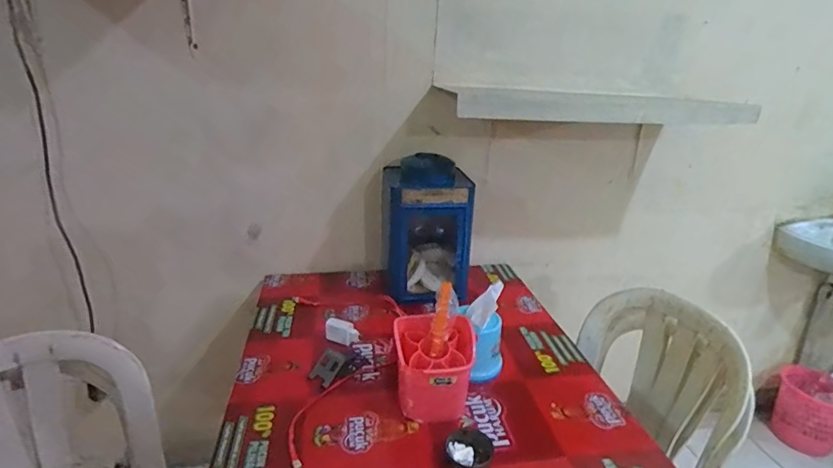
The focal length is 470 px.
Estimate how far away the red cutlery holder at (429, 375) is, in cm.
95.5
